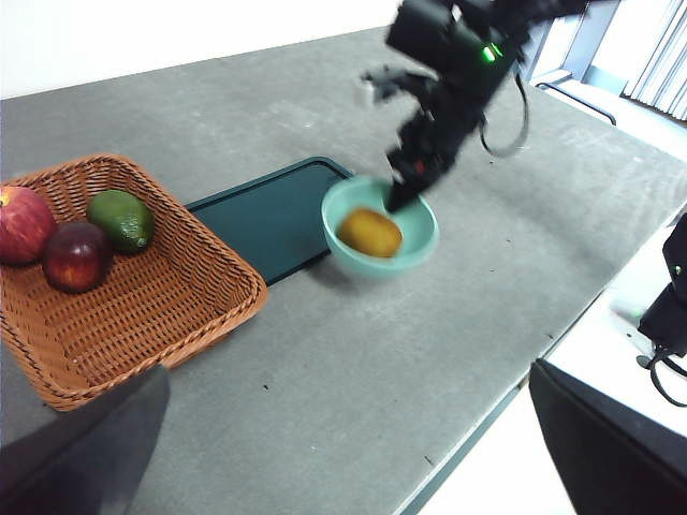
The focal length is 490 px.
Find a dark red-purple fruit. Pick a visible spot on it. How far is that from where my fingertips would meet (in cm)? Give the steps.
Where the fingertips would meet: pixel (355, 374), depth ≈ 12.3 cm
Dark red-purple fruit: pixel (74, 255), depth ≈ 44.9 cm
Ahead = object depth - fingertip depth = 44.9 - 12.3 = 32.6 cm
Right of the fingertips ≈ -25.5 cm
Down from the fingertips ≈ -3.1 cm
Distance = sqrt(ahead^2 + right^2 + down^2) = sqrt(32.6^2 + (-25.5)^2 + (-3.1)^2) = 41.5 cm
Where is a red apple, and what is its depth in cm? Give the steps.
Position in the image: (22, 223)
Edges: (28, 189), (28, 264)
Size in the image = 264 - 189 = 75 px
Physical size ≈ 7.3 cm
Depth = focal length * physical size / size in the image = 490 * 7.3 / 75 = 47.7 cm
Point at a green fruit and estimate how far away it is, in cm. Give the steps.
Position in the image: (122, 219)
Edges: (100, 192), (146, 246)
Size in the image = sqrt((146 - 100)^2 + (246 - 192)^2) = 71 px
Physical size ≈ 7.5 cm
Depth = focal length * physical size / size in the image = 490 * 7.5 / 71 = 51.8 cm
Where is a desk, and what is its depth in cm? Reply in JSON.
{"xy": [354, 355], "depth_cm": 48.9}
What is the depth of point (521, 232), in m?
0.685
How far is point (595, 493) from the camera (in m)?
0.095
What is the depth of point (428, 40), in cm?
41.9
